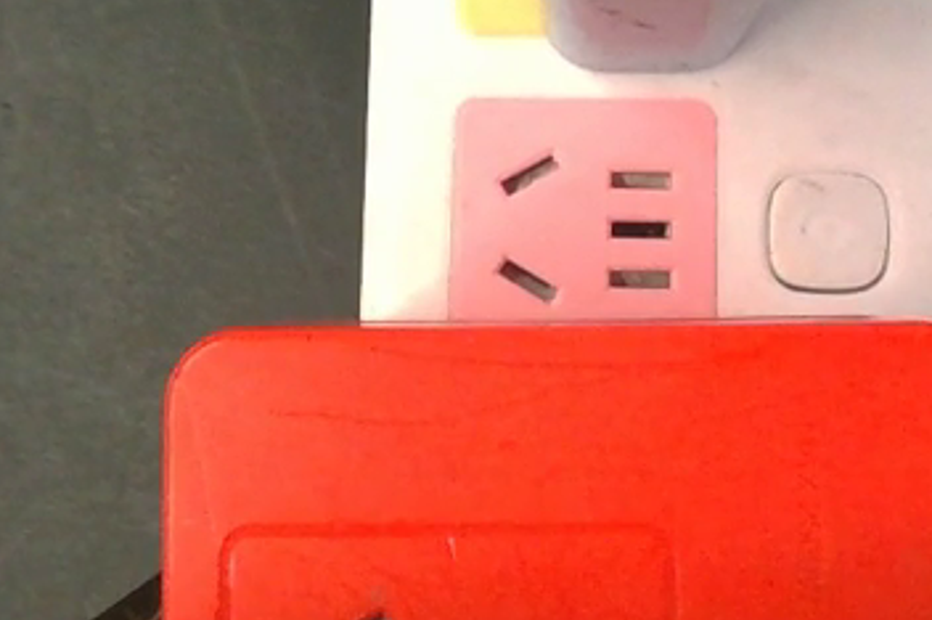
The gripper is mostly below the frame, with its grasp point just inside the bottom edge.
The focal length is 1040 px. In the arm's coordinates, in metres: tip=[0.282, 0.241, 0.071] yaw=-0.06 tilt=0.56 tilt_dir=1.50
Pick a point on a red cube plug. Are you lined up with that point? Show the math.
Red cube plug: pixel (589, 586)
Going straight down, the gripper lands at: (580, 605)
Error right in the image: about 0.000 m
Error up in the image: about 0.008 m
Image right, in the arm's axes = (cos(yaw), sin(yaw)) = (cos(-0.06), sin(-0.06)) = (0.998, -0.060)
Image up, in the arm's axes = (-sin(yaw), cos(yaw)) = (0.060, 0.998)
Move = error right * image right + error up * image up = 0.000 * (0.998, -0.060) + 0.008 * (0.060, 0.998) = (0.000, 0.008) m
Target = tip + move = (0.282, 0.241) + (0.000, 0.008) = (0.282, 0.249) m
Distance to move = sqrt(0.000^2 + 0.008^2) = 0.008 m
Lined up (within 0.02 m)? 0.008 < 0.02, so yes
